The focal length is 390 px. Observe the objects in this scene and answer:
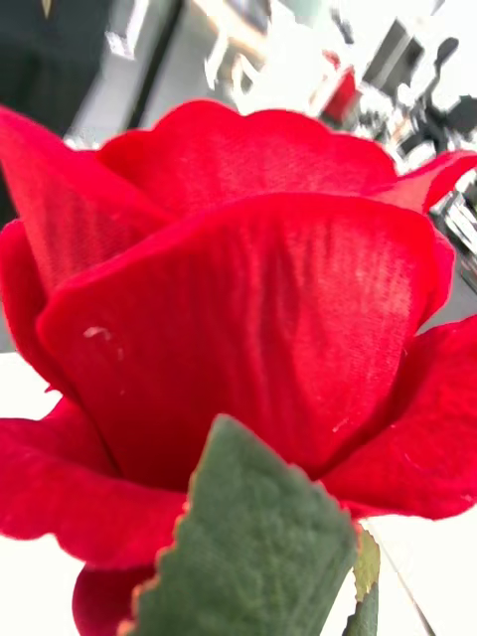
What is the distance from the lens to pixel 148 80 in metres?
1.431

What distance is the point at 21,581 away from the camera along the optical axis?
1.133 ft

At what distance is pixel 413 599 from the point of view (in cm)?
53.4

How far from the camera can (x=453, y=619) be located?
0.545 meters

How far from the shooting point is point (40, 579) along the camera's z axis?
1.158 ft

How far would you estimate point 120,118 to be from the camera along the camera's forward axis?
2.868 meters

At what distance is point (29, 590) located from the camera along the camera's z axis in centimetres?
34.4

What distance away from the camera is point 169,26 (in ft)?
4.395

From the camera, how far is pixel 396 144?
2.145 metres
